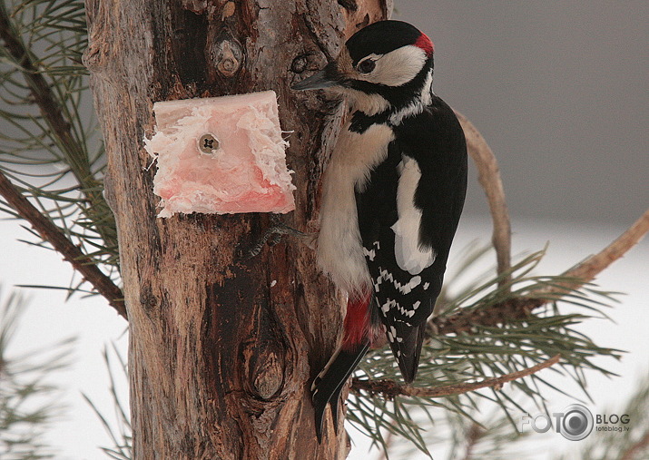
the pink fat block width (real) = 76 mm.
